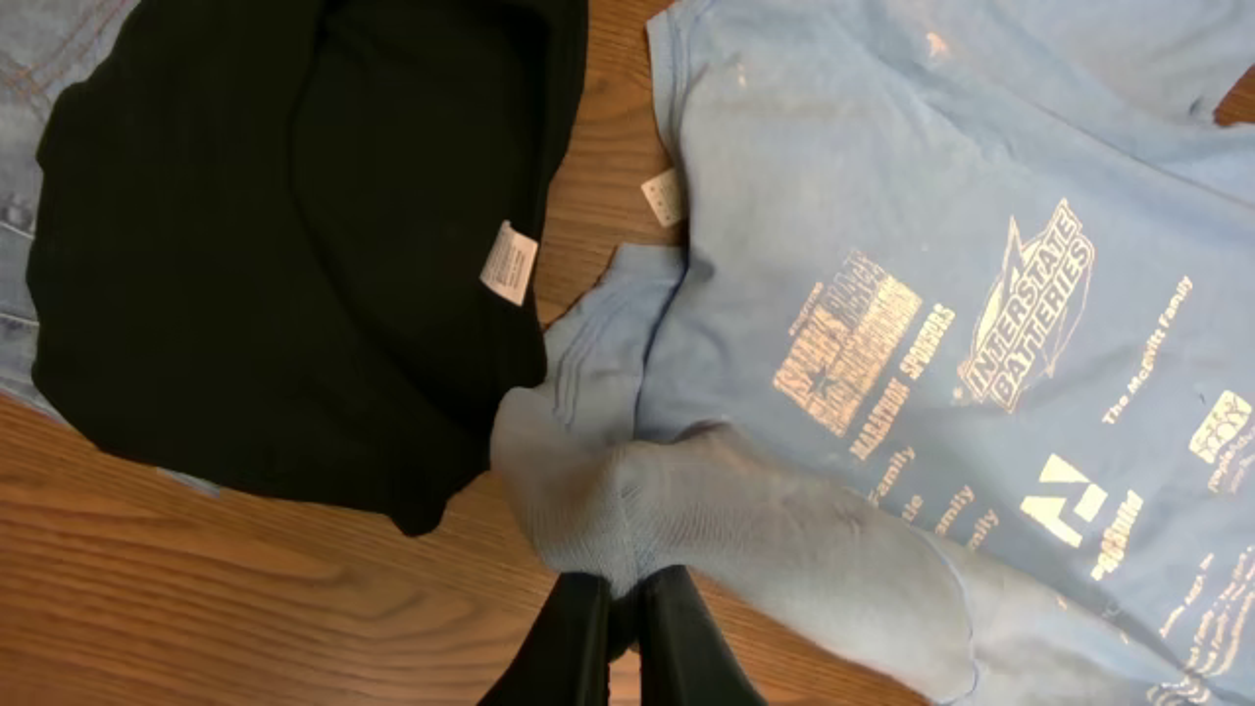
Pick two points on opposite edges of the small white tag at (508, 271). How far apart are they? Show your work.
True span ≈ 2.6 cm
Edges: (499, 295), (523, 235)
Span in pixels = √((523 - 499)² + (295 - 235)²) = 65 px
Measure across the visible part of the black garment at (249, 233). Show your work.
True span ≈ 17.1 cm
Edges: (40, 206), (481, 264)
Span in pixels = √((481 - 40)² + (264 - 206)²) = 445 px
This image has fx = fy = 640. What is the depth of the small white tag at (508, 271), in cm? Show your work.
Depth = focal length · true span / span in pixels = 640 · 2.6 / 65 = 25.6 cm
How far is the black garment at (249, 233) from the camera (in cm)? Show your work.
Depth = focal length · true span / span in pixels = 640 · 17.1 / 445 = 24.6 cm
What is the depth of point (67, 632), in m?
0.311
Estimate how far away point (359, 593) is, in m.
0.323
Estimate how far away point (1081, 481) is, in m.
0.360
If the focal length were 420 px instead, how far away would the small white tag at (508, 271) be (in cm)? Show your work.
Depth = focal length · true span / span in pixels = 420 · 2.6 / 65 = 16.8 cm
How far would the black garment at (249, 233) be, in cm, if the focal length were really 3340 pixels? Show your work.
Depth = focal length · true span / span in pixels = 3340 · 17.1 / 445 = 128.3 cm
